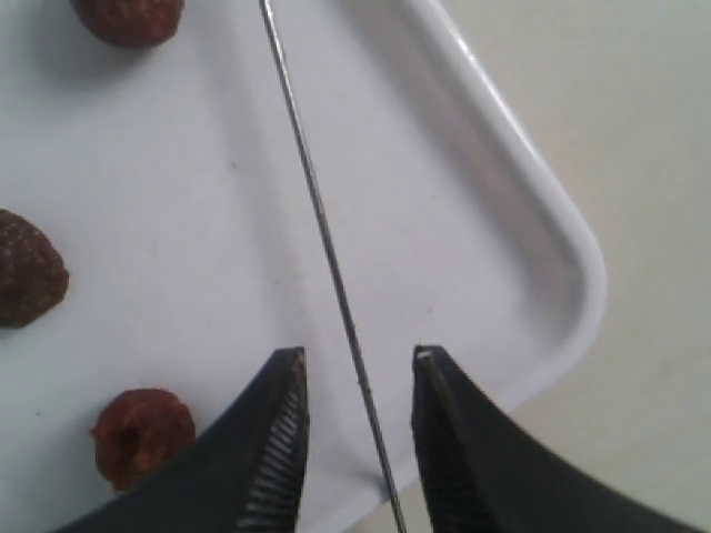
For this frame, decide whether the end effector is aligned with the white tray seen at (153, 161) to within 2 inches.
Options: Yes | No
No
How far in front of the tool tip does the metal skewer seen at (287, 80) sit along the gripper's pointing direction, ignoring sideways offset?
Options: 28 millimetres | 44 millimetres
44 millimetres
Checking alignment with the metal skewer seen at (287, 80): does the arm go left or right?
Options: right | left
left
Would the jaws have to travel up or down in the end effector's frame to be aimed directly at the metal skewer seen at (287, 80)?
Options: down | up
up
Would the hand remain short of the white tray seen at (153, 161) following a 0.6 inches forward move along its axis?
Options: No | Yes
Yes
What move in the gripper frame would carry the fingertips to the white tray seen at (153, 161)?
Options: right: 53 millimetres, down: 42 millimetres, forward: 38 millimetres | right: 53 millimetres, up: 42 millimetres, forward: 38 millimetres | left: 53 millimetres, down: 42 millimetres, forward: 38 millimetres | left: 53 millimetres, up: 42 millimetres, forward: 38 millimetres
left: 53 millimetres, up: 42 millimetres, forward: 38 millimetres
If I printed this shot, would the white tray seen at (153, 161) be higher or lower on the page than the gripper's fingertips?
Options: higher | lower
higher
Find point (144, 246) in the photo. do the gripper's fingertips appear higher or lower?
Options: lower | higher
lower
